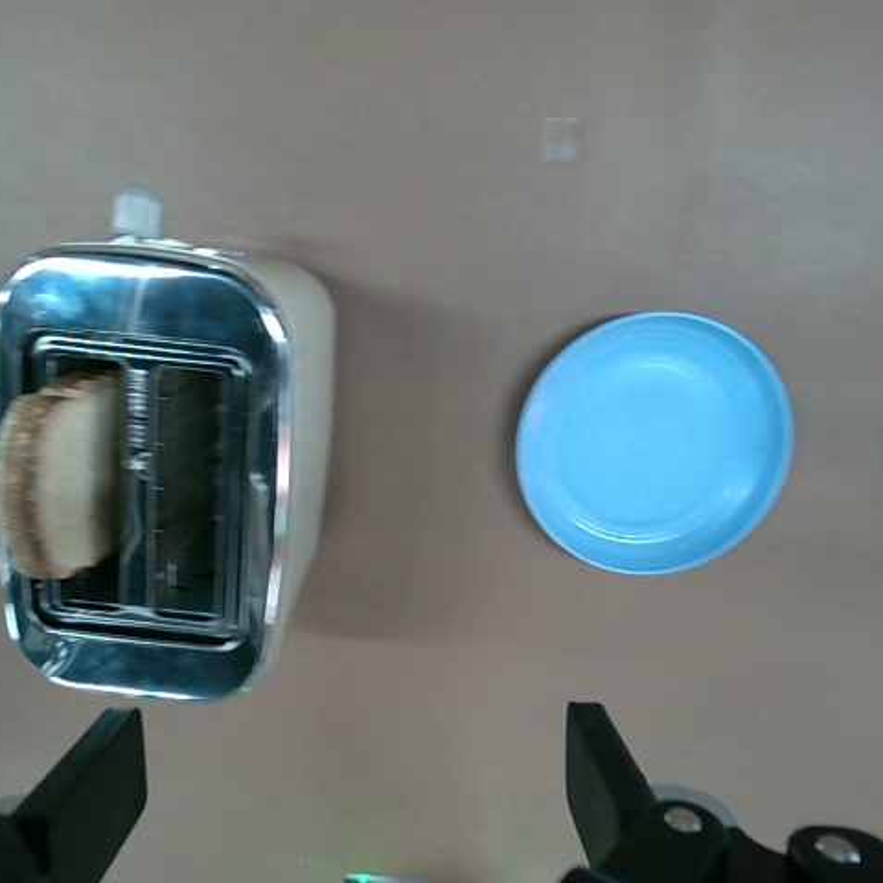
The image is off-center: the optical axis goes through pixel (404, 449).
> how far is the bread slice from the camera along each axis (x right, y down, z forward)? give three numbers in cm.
[-16.4, 1.0, 33.6]
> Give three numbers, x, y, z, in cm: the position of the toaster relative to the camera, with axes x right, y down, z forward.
[-9.3, -5.5, 34.5]
